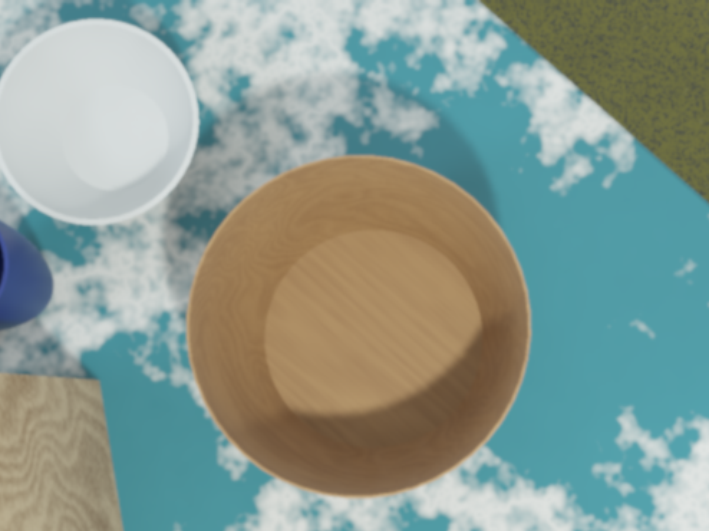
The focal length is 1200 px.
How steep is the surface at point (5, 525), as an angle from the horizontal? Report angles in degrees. 90
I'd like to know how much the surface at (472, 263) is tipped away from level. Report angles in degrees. 73
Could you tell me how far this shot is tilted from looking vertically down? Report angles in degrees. 8
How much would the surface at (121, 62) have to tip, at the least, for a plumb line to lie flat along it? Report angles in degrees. 33
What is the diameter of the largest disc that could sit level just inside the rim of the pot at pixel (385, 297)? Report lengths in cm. 13.5
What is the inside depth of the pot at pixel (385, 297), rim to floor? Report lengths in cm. 8.6
